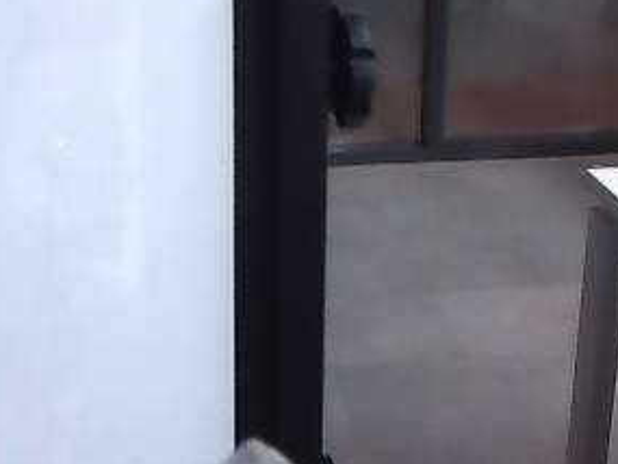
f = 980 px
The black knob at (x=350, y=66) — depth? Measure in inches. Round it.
15 inches
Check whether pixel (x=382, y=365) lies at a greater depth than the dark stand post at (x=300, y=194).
yes
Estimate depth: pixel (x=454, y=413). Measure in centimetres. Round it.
207 centimetres
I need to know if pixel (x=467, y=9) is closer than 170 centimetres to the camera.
no
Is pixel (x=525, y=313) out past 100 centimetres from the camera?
yes
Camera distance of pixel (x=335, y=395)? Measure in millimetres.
2114 millimetres
